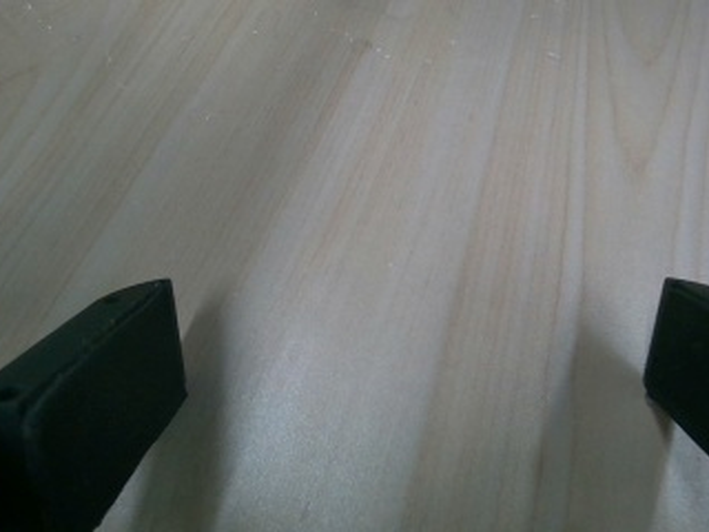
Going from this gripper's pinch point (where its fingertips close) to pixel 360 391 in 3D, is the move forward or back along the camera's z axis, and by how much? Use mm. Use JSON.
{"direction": "back", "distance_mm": 17}

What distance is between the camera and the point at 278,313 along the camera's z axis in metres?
0.103

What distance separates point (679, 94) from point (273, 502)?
0.145 meters

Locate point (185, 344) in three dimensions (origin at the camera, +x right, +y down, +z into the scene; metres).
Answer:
(-0.035, 0.016, 0.100)

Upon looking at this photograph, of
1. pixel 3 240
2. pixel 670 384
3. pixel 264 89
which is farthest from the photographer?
pixel 264 89

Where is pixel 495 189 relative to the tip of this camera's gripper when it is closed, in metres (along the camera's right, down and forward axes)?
(0.022, -0.025, 0.004)

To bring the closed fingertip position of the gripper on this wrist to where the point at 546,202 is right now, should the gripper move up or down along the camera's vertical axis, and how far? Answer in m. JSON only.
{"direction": "up", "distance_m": 0.022}

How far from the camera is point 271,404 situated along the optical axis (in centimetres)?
9.4

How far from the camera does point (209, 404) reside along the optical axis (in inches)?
3.71

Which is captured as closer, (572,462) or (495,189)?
(572,462)

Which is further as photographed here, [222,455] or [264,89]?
[264,89]

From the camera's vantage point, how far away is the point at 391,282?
0.106 m

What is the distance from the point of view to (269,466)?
0.089 metres

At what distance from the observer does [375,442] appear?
0.297 ft

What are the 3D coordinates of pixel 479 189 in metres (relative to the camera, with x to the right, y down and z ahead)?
(0.031, -0.019, 0.117)

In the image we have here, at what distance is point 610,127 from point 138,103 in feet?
0.417

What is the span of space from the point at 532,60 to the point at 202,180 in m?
0.099

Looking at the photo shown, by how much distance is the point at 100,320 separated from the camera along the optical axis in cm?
6.9

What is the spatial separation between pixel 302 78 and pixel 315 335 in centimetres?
7.5

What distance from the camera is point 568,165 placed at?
0.120m

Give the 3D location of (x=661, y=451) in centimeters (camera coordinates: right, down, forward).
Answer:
(5.8, 3.5, 8.9)

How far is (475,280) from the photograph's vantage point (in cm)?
10.6

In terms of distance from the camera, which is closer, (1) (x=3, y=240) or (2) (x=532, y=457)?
(2) (x=532, y=457)

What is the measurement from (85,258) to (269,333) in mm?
47

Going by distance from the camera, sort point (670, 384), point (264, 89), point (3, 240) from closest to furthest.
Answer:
point (670, 384), point (3, 240), point (264, 89)

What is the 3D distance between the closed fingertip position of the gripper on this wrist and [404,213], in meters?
0.019
